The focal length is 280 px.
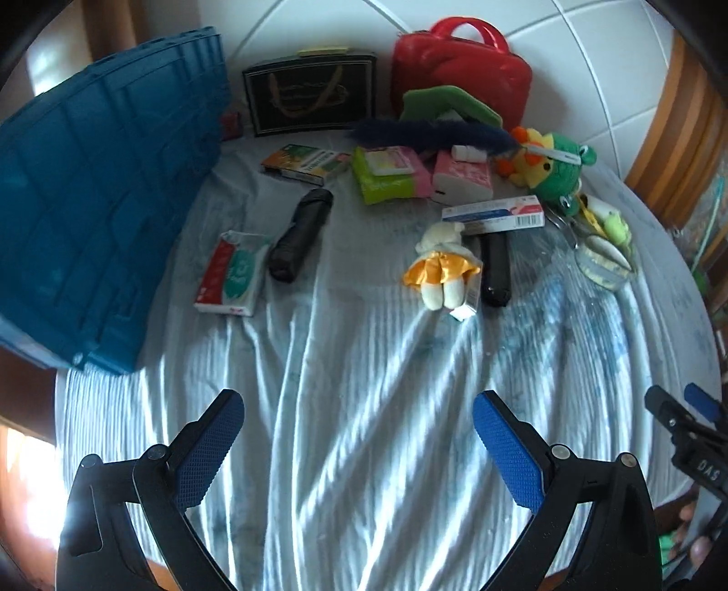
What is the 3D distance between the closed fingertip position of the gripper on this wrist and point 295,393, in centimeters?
13.2

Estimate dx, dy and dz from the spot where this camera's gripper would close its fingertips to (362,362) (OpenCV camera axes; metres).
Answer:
(0.004, 0.014, 0.134)

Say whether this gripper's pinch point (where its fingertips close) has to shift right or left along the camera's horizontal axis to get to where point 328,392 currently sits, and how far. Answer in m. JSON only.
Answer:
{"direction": "left", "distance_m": 0.028}

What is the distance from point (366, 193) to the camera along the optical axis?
352mm

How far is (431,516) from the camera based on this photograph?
0.189 metres

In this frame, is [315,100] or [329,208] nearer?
[329,208]

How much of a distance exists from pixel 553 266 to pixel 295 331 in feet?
1.157

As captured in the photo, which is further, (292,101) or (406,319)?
(292,101)

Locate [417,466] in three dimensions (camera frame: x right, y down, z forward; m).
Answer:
(0.049, 0.130, 0.207)

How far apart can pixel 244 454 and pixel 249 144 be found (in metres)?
0.601

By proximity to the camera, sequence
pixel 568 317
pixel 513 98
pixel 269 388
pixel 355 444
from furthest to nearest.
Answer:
pixel 513 98, pixel 568 317, pixel 269 388, pixel 355 444

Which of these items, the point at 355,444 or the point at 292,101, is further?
the point at 292,101

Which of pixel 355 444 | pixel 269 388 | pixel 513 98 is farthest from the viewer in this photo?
pixel 513 98

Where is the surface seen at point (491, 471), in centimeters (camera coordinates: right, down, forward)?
(12.0, 14.6, 20.5)

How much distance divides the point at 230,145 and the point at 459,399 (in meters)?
0.673

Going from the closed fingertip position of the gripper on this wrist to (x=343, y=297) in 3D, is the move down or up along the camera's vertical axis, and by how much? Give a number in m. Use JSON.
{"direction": "up", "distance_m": 0.049}

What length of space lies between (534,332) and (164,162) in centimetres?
47.3

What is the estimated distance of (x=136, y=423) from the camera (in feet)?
0.739

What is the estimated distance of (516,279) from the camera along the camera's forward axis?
31.2 centimetres

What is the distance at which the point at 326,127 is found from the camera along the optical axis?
1.715 feet

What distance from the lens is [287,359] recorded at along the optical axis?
257 millimetres

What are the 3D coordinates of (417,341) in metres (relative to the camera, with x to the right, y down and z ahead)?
(0.058, 0.030, 0.272)

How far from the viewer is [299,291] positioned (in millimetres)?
303

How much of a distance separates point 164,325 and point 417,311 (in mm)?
299

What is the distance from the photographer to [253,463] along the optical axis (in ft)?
0.693

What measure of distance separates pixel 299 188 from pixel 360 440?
365 mm

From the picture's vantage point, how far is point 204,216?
389mm
